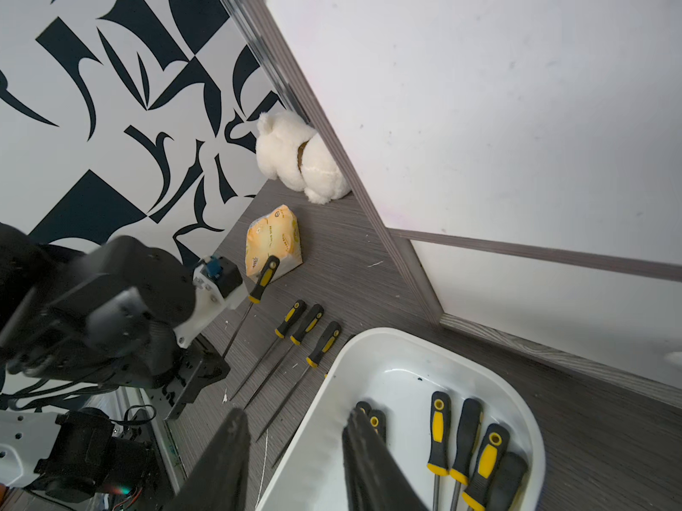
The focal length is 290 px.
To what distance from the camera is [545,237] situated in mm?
146

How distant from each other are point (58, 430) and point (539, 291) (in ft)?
1.669

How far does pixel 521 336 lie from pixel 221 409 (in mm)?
393

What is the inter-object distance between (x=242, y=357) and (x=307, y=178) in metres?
0.307

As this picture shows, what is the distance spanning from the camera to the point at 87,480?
31.9 cm

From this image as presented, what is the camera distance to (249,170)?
750 mm

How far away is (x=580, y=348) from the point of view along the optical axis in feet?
0.767

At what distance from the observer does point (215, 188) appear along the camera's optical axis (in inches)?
27.31

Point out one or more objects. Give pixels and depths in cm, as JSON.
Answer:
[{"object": "storage box", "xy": [394, 367], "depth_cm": 31.5}]

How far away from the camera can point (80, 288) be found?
14.9cm

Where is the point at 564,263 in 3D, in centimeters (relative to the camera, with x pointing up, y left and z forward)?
(-0.4, -10.6, 15.5)

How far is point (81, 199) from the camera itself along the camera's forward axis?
501 mm

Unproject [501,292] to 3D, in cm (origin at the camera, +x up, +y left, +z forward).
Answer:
(-2.5, -11.1, 22.0)

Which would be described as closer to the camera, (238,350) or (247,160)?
(238,350)

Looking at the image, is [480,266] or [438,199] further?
[480,266]

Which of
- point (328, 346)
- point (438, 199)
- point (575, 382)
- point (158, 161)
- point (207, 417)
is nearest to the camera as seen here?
point (438, 199)

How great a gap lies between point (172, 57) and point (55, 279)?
59.6 cm

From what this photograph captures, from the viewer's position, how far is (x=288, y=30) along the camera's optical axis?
0.117 meters
